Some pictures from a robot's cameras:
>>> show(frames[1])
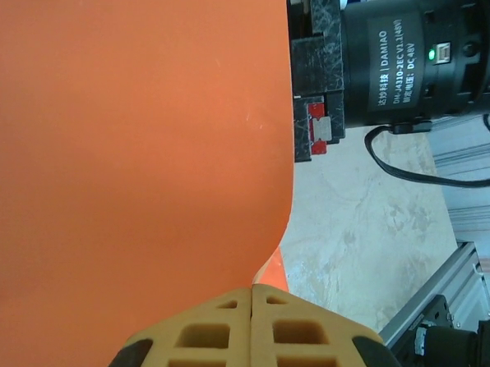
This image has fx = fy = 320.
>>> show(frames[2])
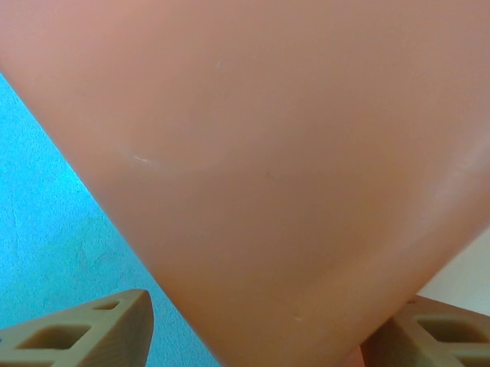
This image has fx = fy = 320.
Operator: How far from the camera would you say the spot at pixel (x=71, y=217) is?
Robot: 18.0 centimetres.
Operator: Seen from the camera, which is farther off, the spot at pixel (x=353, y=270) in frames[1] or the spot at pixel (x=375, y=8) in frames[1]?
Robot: The spot at pixel (x=353, y=270) in frames[1].
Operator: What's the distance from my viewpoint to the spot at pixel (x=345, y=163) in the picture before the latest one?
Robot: 40.2 centimetres.
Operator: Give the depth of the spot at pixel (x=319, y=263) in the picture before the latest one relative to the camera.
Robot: 34.1 centimetres.
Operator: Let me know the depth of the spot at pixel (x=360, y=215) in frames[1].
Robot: 40.5 centimetres.
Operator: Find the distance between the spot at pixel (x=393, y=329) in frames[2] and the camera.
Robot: 6.9 centimetres.
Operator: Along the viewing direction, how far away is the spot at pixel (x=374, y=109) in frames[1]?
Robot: 13.8 centimetres.
